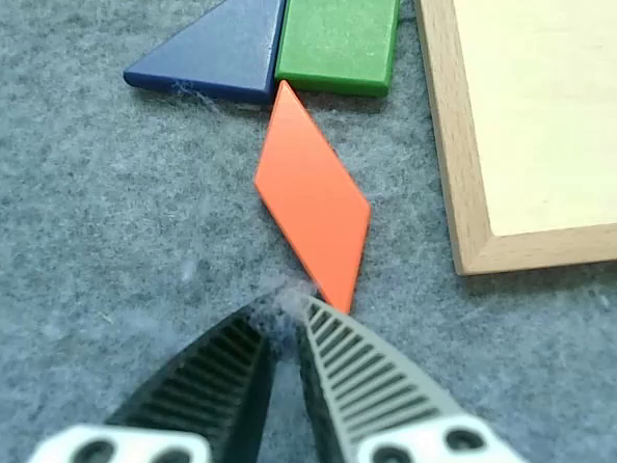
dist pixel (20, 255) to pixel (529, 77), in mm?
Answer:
162 mm
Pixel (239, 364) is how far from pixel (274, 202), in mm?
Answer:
48 mm
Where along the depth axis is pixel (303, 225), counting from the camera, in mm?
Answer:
131 mm
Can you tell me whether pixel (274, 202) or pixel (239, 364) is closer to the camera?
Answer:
pixel (239, 364)
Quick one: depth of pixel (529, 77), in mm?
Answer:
138 mm
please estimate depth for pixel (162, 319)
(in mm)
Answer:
139 mm
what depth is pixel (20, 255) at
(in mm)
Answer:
146 mm
